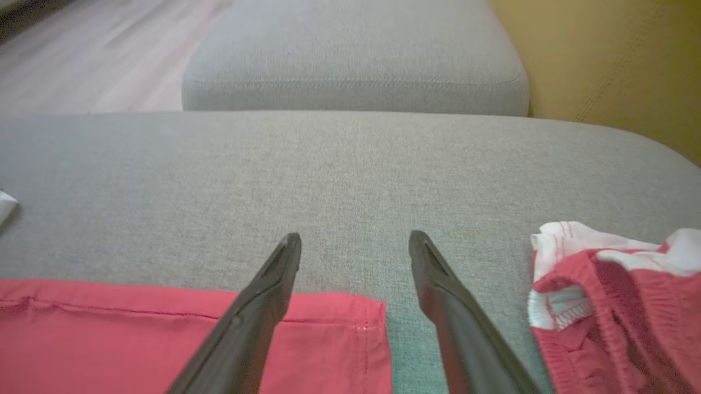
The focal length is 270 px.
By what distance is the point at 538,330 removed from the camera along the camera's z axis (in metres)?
0.129

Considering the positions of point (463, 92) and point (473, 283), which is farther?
point (463, 92)

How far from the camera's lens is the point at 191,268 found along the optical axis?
160 mm

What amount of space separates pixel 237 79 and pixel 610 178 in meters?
0.447

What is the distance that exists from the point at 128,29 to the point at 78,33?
1.081ft

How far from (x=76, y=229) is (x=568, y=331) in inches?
12.15

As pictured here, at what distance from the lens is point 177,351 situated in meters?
0.133

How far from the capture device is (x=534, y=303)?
13.3 cm

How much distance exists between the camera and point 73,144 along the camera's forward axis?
0.246 meters

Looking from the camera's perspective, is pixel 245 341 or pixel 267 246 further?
pixel 267 246

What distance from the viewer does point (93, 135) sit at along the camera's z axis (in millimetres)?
254

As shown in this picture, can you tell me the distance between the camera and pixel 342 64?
0.376 metres

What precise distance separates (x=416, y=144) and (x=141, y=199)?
0.729 feet

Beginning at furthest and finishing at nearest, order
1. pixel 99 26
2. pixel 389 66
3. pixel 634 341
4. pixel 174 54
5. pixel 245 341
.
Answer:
pixel 99 26 → pixel 174 54 → pixel 389 66 → pixel 634 341 → pixel 245 341

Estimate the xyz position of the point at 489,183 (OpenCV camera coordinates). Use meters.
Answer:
(0.106, -0.027, 0.205)

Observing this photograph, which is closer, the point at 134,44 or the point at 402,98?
the point at 402,98

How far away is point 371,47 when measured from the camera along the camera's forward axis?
0.385m

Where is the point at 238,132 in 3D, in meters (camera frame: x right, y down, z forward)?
(-0.104, -0.080, 0.250)

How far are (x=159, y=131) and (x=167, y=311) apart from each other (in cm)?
19.3

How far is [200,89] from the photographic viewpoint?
0.393m

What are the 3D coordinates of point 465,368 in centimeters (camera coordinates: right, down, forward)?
(2.6, 3.4, 6.0)

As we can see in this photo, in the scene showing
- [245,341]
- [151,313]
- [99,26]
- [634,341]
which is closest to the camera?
[245,341]

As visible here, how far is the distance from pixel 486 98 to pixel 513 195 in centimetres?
24.8
